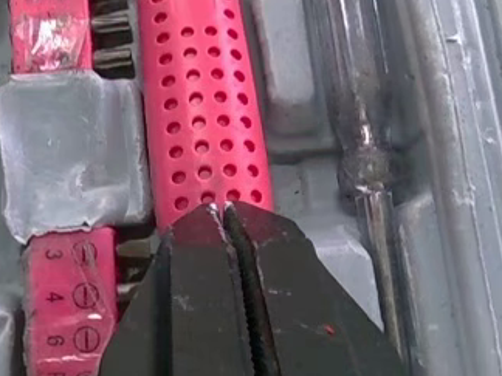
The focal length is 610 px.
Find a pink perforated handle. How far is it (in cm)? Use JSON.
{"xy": [194, 50], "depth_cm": 11.6}
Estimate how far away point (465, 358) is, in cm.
10.2
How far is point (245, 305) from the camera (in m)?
0.071
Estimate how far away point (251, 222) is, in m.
0.094
